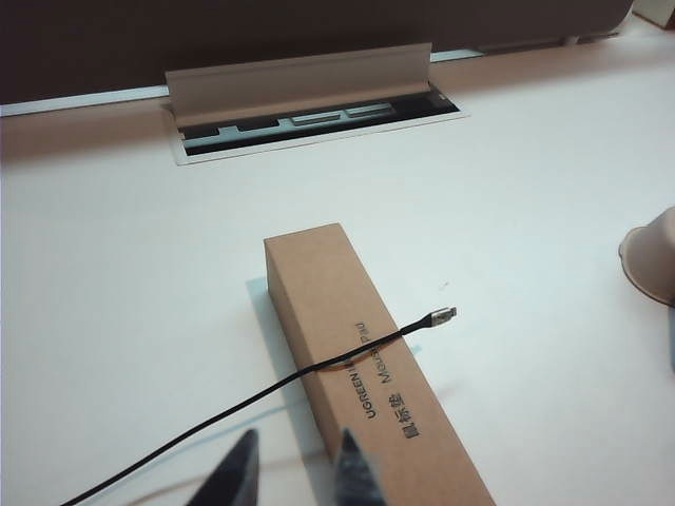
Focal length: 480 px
**Who's closer to the camera, point [330, 240] or point [51, 116]?
a) point [330, 240]
b) point [51, 116]**
a)

**Camera-to-point [39, 131] range?
a) 1187 mm
b) 393 mm
c) 568 mm
d) 821 mm**
c)

**camera to point [218, 427] distance pls
a) 597 mm
b) 342 mm**
b)

**hey which is further back, point [489, 236] or point [219, 448]
a) point [489, 236]
b) point [219, 448]**
a)

